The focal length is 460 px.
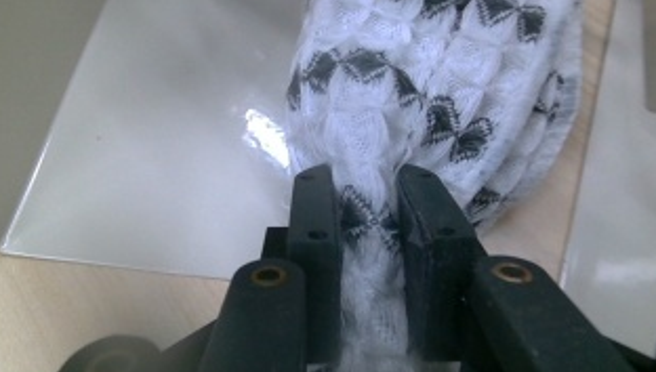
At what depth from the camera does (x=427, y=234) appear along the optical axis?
76 millimetres

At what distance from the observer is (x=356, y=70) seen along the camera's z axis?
0.099 metres

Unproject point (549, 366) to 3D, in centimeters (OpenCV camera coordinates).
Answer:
(2.5, 2.1, 5.3)

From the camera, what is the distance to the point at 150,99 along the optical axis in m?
0.151

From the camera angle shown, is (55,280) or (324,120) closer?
(324,120)

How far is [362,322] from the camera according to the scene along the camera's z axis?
0.272 feet

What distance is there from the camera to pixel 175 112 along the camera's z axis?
0.149 m

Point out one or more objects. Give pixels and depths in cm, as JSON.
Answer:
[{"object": "white knitted cloth", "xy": [423, 83], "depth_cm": 9.9}]

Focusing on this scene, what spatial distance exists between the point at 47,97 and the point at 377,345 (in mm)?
130

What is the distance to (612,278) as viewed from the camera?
0.404ft

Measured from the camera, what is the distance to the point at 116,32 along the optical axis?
0.163 meters

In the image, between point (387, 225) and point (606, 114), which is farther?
point (606, 114)

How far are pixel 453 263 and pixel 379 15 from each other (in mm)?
62

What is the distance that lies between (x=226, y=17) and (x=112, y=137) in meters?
0.060

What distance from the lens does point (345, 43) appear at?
4.09 inches

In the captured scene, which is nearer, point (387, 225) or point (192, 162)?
point (387, 225)

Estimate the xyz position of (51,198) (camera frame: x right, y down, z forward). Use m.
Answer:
(-0.084, 0.004, 0.137)

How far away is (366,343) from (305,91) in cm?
5.6
